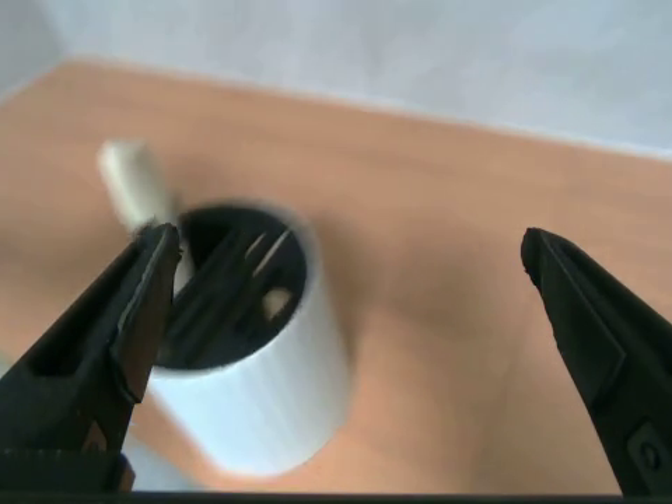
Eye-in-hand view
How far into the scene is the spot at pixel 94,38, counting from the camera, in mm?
997 mm
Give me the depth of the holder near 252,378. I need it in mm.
291 mm
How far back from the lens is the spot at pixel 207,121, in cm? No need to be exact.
85 cm
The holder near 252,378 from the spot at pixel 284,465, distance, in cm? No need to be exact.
16 cm
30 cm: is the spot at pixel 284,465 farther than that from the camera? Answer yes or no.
yes
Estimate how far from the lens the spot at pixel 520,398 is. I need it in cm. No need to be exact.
45 cm
